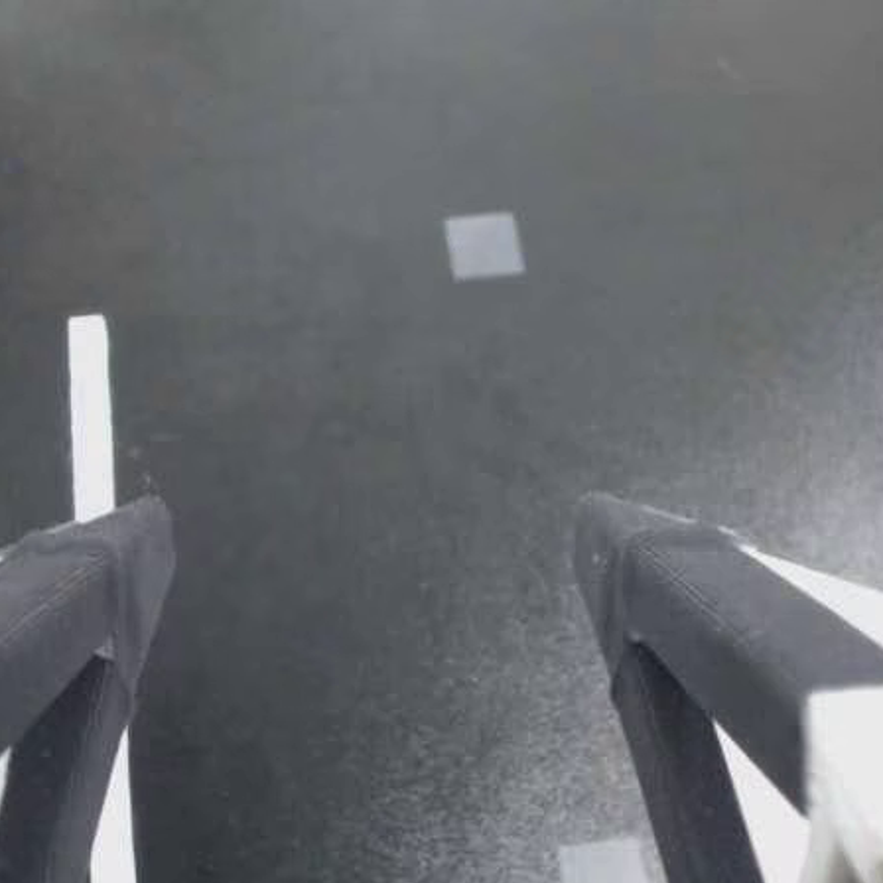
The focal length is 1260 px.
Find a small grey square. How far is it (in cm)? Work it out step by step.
Pixel: (485, 251)
Opposite edges: (449, 250), (519, 242)
Size in pixels = sqrt((519 - 449)^2 + (250 - 242)^2) = 70 px
True size: about 1.9 cm
Distance = focal length * true size / size in pixels = 1260 * 1.9 / 70 = 34.2 cm
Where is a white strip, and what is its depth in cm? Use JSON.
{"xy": [87, 330], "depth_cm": 32.0}
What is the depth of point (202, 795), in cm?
27.9
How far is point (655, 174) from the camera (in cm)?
33.8
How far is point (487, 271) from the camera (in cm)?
32.7
